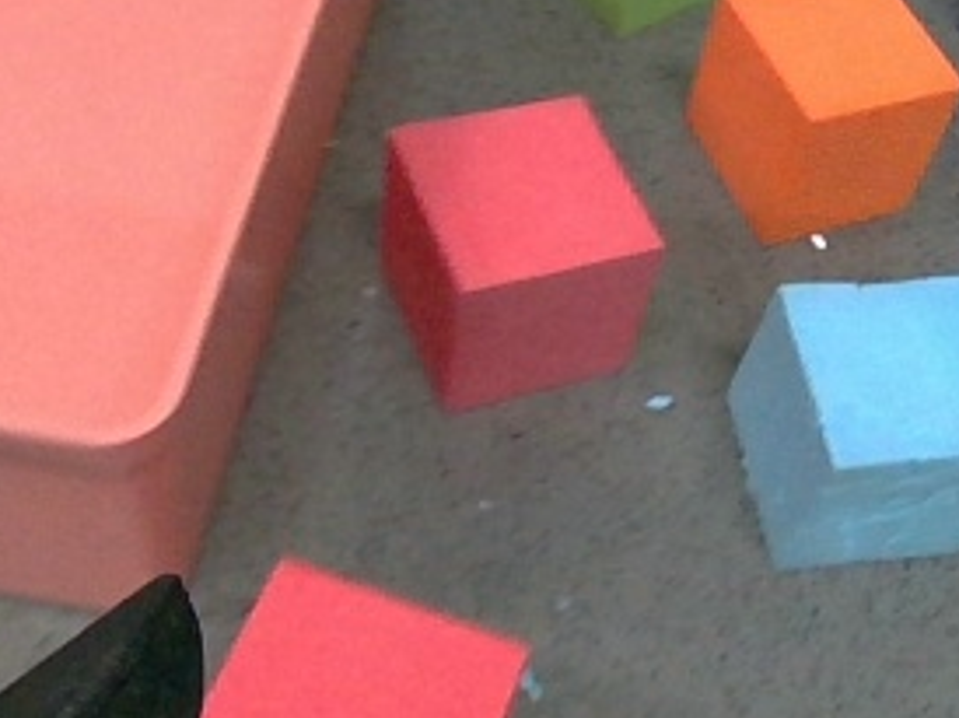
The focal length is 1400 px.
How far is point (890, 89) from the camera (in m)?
0.445
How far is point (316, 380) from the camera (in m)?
0.410
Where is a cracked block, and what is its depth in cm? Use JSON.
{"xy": [883, 422], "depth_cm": 36.4}
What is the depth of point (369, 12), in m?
0.485
